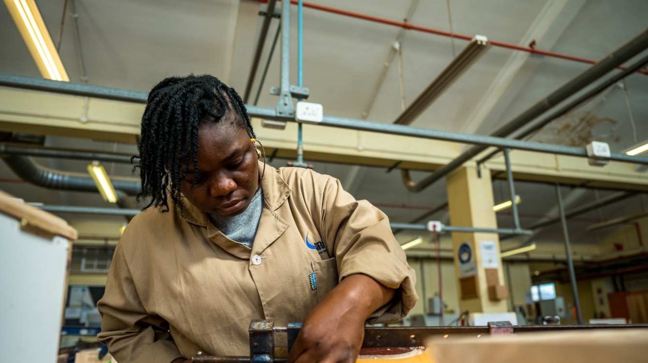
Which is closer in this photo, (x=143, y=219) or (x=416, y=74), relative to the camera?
(x=143, y=219)

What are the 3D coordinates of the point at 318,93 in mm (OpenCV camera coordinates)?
(-62, -1071, 5133)

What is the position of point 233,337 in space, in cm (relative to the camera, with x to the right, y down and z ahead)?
(-21, 35, 95)

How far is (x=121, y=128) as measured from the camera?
15.9 ft

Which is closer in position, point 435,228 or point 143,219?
point 143,219

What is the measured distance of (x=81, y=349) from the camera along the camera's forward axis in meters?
2.24

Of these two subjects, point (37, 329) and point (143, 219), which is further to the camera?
point (143, 219)

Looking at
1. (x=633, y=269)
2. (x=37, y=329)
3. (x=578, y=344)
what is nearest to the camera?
(x=578, y=344)

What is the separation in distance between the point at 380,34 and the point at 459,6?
88 cm

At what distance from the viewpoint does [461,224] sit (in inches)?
237

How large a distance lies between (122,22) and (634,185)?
7964 millimetres

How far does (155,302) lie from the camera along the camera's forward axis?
99 centimetres

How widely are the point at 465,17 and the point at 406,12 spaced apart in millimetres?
664

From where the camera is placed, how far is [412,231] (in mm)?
12281

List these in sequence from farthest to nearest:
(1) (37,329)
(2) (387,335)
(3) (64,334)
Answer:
(3) (64,334)
(2) (387,335)
(1) (37,329)

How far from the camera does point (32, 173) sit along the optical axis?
19.2 feet

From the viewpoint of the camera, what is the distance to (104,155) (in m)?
4.93

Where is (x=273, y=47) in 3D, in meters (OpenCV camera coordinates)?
(-0.40, -1.06, 3.35)

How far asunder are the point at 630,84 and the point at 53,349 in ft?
22.2

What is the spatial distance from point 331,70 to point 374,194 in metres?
4.46

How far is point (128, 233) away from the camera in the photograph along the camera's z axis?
1.08 m

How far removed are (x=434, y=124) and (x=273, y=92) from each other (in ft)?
12.7

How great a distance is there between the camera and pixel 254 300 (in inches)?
37.7
